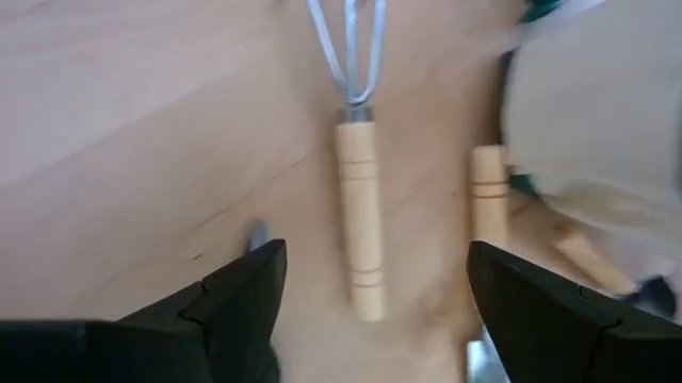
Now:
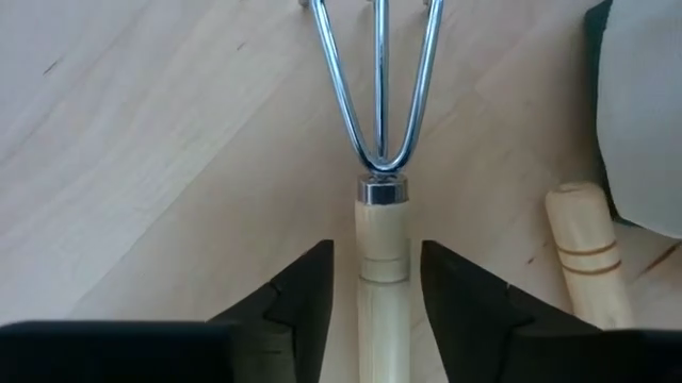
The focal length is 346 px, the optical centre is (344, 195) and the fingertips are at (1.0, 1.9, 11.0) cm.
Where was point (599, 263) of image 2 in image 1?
[495, 191]
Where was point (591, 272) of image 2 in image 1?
[490, 197]
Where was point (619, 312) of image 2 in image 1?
[501, 223]
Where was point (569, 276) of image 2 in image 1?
[475, 200]
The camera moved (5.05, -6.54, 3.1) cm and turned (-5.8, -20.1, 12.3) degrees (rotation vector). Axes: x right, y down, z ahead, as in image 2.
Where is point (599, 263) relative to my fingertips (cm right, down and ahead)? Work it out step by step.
In image 1: (495, 191)
Lens distortion: small
Corrected for the turn = (495, 191) rotated by (5.8, 20.1, -12.3) degrees = (666, 93)
Parallax in y = 93 − 263 = -170 px
Pixels from centre = 93 − 195 = -102 px
Depth = (focal length × move down − pixels from centre × move ahead) ÷ parallax = (346 × (-6.54) − (-102) × 3.1) ÷ (-170) = (-2262.84 − (-316.2)) ÷ (-170) = -1946.64 ÷ (-170) = 11.5 cm
Right of the camera = (x − centre x) × depth ÷ focal length = (599 − 344) × 11.5 ÷ 346 = 8.5 cm
Down from the camera = (y − centre y) × depth ÷ focal length = (263 − 195) × 11.5 ÷ 346 = 2.3 cm
Offset = (right, down, depth) − fingertips = (8.5, 2.3, 11.5) − (1.0, 1.9, 11.0) = (7.5, 0.4, 0.5) cm
Between the fingers? no
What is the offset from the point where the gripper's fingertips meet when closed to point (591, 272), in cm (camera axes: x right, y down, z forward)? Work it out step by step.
In image 1: (490, 197)
Lens distortion: small
Corrected for the turn = (490, 197) rotated by (5.8, 20.1, -12.3) degrees = (660, 103)
Parallax in y = 103 − 272 = -169 px
Pixels from centre = 103 − 195 = -92 px
Depth = (focal length × move down − pixels from centre × move ahead) ÷ parallax = (346 × (-6.54) − (-92) × 3.1) ÷ (-169) = (-2262.84 − (-285.2)) ÷ (-169) = -1977.64 ÷ (-169) = 11.7 cm
Right of the camera ≈ 8.5 cm
Down from the camera ≈ 2.7 cm
Offset = (right, down, depth) − fingertips = (8.5, 2.7, 11.7) − (1.0, 1.9, 11.0) = (7.5, 0.8, 0.7) cm
Between the fingers? no
